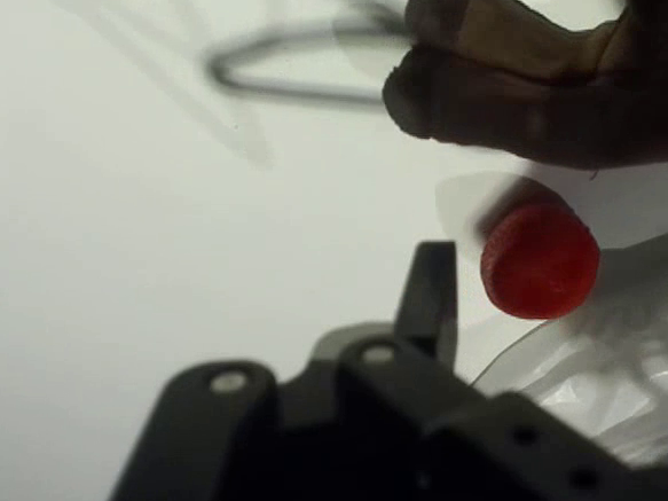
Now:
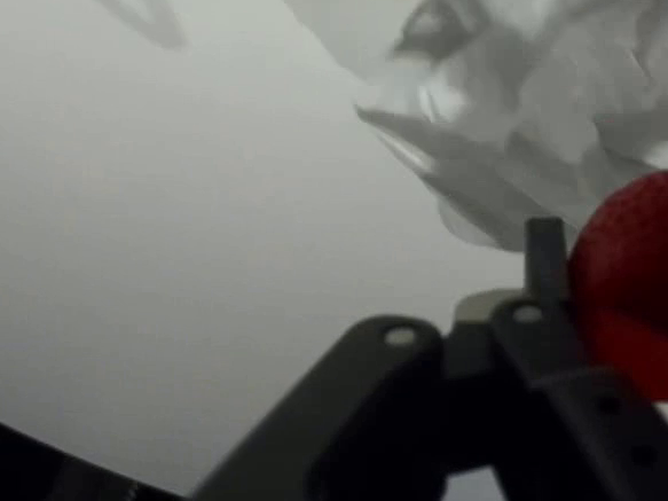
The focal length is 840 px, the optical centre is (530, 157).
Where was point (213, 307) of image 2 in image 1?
out of view
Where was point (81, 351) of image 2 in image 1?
out of view
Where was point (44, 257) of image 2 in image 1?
out of view
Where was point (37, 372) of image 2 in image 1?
out of view
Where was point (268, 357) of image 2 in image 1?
out of view
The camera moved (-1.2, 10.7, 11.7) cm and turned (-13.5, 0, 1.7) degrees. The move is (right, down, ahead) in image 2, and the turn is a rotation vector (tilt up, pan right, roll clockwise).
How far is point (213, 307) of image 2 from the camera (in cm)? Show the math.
In image 1: out of view, so can't triangulate
Depth by eye ≈ 45.2 cm
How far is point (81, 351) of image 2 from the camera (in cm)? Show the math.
In image 1: out of view, so can't triangulate
Depth by eye ≈ 47.8 cm
